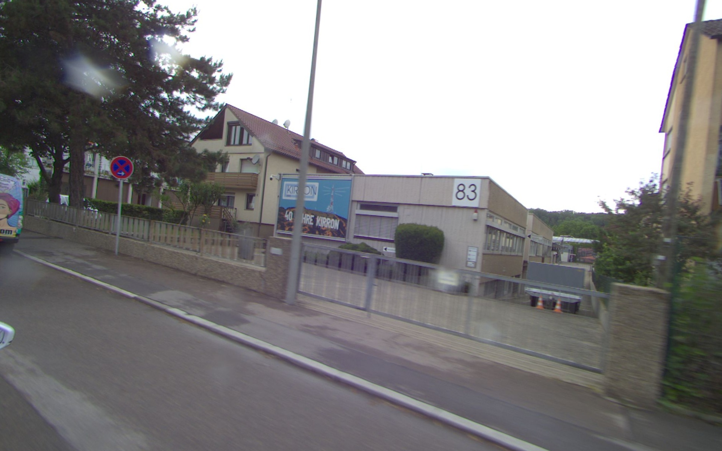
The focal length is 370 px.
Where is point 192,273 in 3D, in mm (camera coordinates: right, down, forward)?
(-3934, 848, 8590)

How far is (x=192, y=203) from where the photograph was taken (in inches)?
1151

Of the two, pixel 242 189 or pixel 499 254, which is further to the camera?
pixel 242 189

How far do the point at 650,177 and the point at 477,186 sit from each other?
6126mm

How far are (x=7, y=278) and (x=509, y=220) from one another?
2036cm

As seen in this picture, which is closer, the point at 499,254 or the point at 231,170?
the point at 499,254

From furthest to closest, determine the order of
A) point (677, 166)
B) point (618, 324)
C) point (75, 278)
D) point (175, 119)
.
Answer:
point (175, 119), point (75, 278), point (677, 166), point (618, 324)

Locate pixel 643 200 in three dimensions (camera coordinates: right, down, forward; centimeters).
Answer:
(866, -102, 1142)

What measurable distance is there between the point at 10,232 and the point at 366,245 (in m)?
12.8

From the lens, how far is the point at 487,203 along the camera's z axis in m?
16.2

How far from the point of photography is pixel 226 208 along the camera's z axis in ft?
98.5

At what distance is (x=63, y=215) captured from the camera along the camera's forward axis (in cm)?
1274

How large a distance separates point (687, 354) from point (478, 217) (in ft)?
40.9

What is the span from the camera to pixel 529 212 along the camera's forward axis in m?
26.6

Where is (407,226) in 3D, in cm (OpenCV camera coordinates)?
(196, -37, 1629)

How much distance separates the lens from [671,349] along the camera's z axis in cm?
410

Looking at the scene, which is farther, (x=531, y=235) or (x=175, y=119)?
(x=531, y=235)

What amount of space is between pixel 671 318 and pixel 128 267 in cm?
994

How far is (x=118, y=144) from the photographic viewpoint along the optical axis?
12.1 meters

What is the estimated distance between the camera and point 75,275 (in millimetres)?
7406

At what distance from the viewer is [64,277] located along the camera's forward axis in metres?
7.10

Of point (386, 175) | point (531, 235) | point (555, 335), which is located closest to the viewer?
point (555, 335)

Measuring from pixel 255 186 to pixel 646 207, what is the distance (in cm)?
2389
